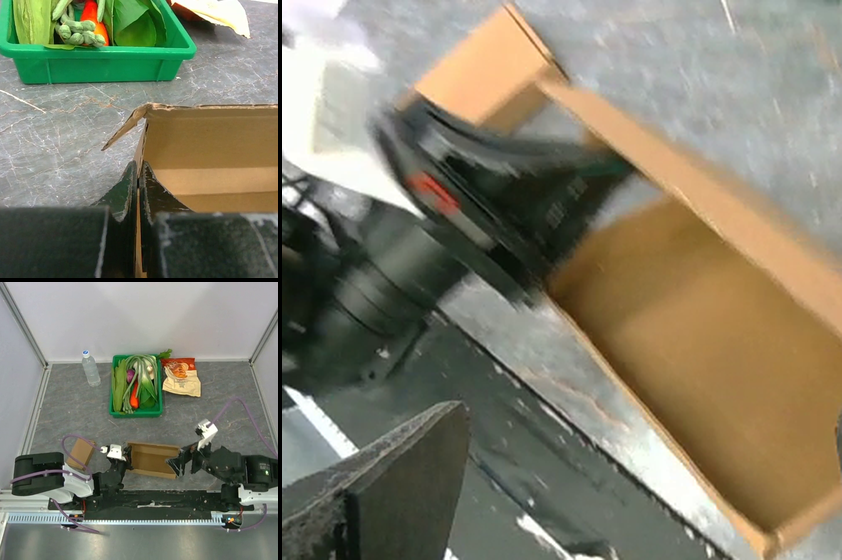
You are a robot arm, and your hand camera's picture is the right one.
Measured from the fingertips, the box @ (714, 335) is 222 millimetres away.
